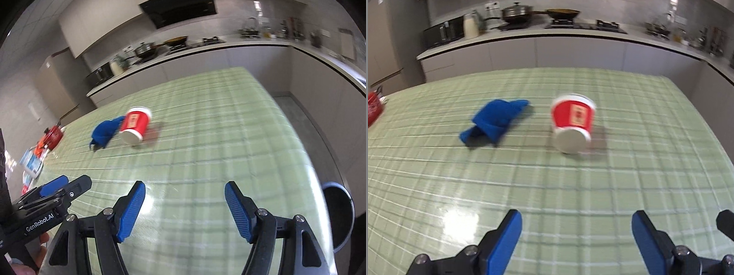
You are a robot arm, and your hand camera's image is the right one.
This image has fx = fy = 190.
A gripper closing on the red cup at x=572, y=126 needs an opening of about 0.06 m.
